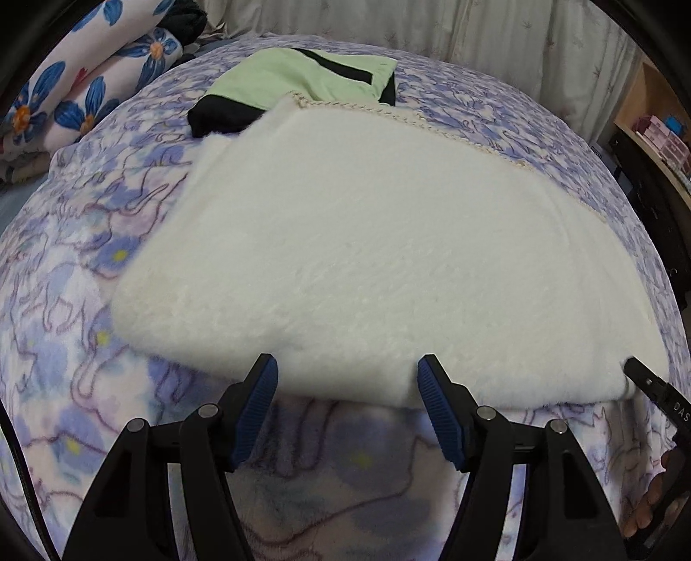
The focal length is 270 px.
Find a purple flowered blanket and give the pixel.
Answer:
(87, 215)

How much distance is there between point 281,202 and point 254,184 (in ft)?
0.101

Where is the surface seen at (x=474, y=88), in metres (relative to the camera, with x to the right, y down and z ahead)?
(0.363, -0.568, 0.508)

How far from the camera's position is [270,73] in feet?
0.942

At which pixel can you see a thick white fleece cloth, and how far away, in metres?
(367, 241), 0.152 metres

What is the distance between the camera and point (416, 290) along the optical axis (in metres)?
0.137

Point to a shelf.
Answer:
[650,92]

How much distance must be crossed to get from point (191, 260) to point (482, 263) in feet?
0.576

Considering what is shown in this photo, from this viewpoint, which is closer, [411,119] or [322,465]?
[322,465]

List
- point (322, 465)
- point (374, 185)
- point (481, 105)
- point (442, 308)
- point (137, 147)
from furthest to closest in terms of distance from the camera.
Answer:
point (481, 105) → point (137, 147) → point (374, 185) → point (442, 308) → point (322, 465)

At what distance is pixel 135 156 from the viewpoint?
22.2 centimetres

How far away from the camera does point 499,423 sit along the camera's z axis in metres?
0.065

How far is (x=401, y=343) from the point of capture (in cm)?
12.2

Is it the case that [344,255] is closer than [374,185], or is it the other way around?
[344,255]

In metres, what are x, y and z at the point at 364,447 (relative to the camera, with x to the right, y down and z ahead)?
(0.010, 0.076, 0.115)

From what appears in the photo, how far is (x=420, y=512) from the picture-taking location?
0.096 metres

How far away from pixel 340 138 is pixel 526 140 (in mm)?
450

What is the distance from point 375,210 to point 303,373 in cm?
11.0

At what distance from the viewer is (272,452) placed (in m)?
0.107

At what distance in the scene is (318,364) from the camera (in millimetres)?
116
